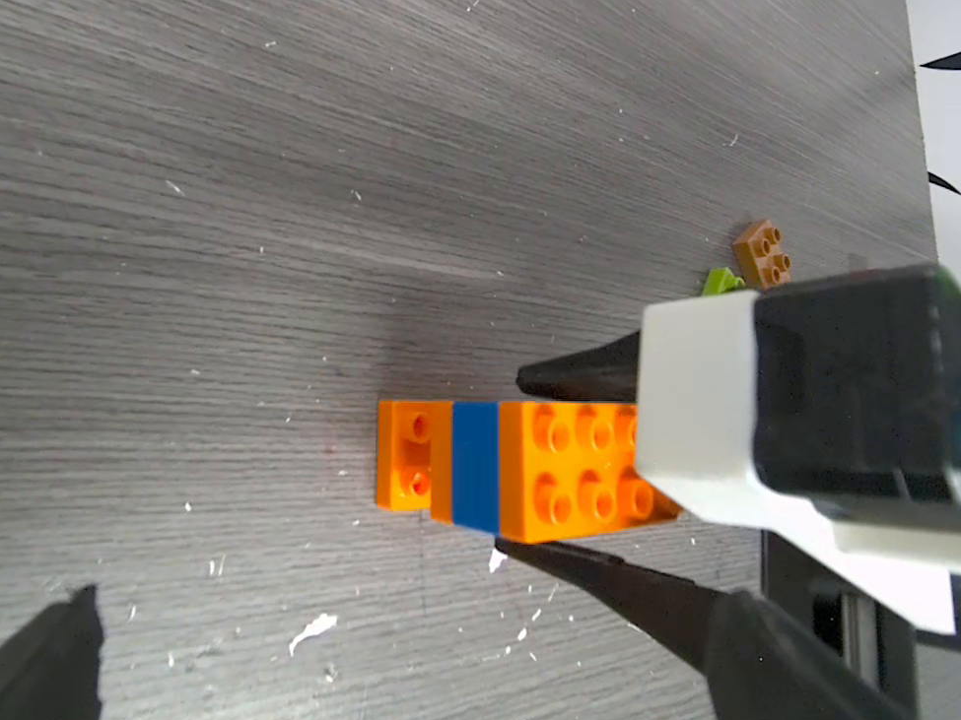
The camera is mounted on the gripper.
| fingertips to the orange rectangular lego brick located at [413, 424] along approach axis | 10.5 cm |
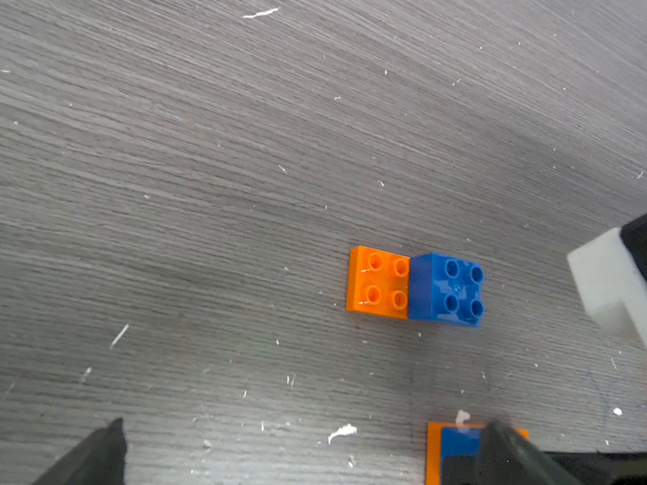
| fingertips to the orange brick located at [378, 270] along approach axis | 11.0 cm |
